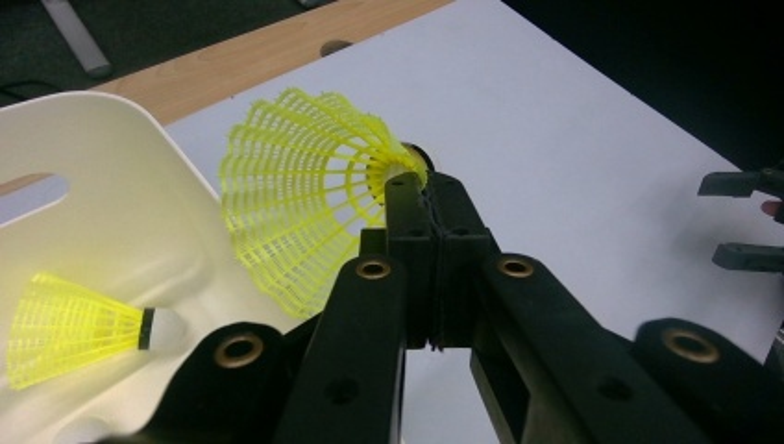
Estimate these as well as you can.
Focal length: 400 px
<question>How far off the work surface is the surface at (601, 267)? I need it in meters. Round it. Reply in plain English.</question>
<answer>Its height is 0.00 m.</answer>
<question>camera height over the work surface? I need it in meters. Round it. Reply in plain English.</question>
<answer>The camera is at 0.30 m.</answer>
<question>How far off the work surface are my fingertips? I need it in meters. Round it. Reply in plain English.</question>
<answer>The tips are 0.21 m up.</answer>
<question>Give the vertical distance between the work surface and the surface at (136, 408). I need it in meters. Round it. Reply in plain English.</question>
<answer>It's 0.00 m up.</answer>
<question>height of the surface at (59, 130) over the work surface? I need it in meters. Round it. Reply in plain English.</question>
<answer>Its height is 0.13 m.</answer>
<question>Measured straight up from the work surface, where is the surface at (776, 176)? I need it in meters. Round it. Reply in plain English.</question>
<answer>It's 0.09 m up.</answer>
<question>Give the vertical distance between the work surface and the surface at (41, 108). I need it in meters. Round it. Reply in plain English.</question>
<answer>Its height is 0.15 m.</answer>
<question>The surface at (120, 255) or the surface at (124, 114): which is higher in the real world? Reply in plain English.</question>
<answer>The surface at (124, 114) is higher.</answer>
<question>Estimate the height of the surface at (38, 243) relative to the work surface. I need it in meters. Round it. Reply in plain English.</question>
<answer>It's 0.07 m up.</answer>
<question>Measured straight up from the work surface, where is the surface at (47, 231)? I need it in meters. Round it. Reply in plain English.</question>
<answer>Its height is 0.07 m.</answer>
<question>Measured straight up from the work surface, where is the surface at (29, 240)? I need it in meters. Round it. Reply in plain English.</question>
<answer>It's 0.07 m up.</answer>
